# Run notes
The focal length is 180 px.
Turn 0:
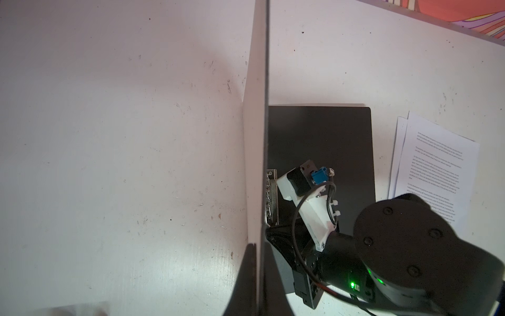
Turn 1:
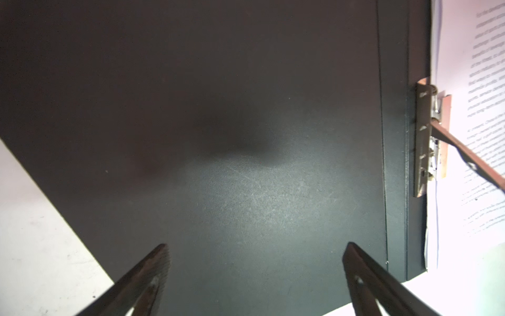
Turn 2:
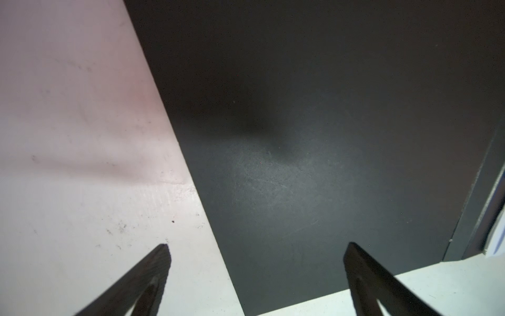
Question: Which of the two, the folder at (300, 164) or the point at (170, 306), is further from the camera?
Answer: The point at (170, 306)

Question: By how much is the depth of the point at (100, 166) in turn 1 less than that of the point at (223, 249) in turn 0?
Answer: 6.9 inches

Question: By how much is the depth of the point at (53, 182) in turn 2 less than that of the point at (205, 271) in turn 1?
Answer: 1.6 inches

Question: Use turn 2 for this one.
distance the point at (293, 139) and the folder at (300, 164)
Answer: 0.8 inches

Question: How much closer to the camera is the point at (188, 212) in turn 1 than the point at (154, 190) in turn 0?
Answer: 5.3 inches

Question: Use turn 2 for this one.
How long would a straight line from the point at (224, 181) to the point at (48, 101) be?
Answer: 3.9 inches

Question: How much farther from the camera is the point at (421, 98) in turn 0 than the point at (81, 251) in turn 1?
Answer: 10.6 inches

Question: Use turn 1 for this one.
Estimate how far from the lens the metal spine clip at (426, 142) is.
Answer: 6.0 inches

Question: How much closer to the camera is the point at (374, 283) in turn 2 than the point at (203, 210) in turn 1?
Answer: 2.3 inches

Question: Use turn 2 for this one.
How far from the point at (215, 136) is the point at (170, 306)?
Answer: 6.5 inches

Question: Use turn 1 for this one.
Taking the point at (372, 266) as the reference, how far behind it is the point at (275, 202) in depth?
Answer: 2.6 inches

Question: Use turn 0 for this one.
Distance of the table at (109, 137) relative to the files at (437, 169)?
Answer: 25.1 inches

